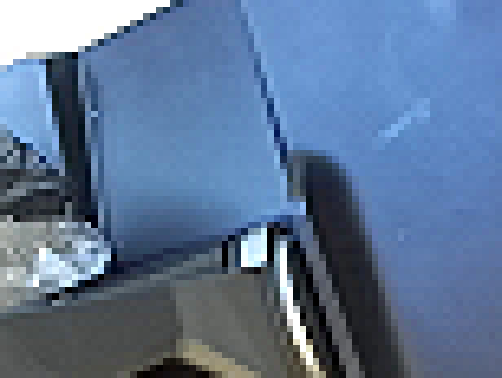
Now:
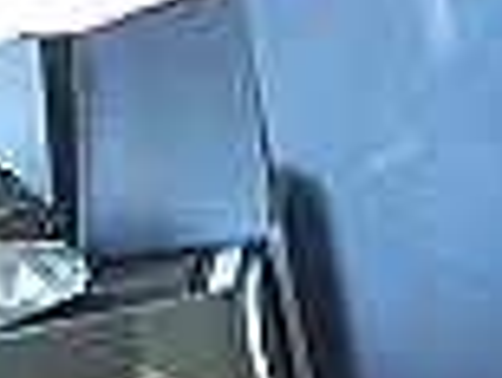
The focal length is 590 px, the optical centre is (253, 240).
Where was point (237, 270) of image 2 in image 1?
[266, 248]
